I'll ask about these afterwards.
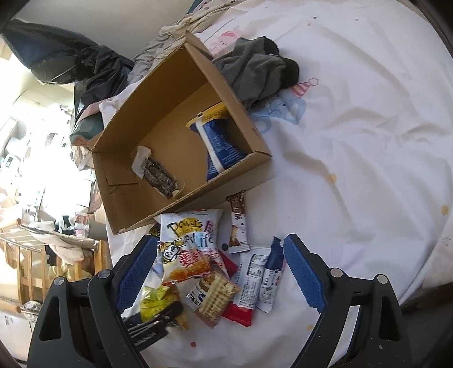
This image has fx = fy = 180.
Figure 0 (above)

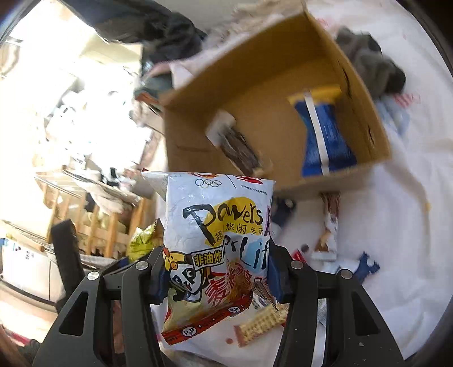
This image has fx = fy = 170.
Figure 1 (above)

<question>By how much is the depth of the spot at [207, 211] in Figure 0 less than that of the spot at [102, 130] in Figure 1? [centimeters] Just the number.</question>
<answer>198.9</answer>
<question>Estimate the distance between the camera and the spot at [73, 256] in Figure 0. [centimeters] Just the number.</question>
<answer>97.5</answer>
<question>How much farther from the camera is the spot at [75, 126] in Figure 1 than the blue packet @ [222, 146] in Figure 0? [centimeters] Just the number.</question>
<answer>167.8</answer>
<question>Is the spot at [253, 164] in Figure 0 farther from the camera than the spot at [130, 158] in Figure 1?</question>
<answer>no</answer>
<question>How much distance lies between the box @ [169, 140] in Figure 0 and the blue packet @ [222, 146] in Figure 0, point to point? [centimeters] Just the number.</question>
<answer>13.4</answer>
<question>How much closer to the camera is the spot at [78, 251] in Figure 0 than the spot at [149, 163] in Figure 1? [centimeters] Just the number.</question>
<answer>117.8</answer>
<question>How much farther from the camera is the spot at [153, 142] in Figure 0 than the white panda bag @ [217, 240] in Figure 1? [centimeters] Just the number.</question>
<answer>25.6</answer>
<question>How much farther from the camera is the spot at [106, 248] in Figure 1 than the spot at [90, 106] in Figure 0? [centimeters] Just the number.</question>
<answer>81.0</answer>
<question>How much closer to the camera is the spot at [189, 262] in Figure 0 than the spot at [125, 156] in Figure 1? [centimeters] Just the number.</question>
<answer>220.0</answer>
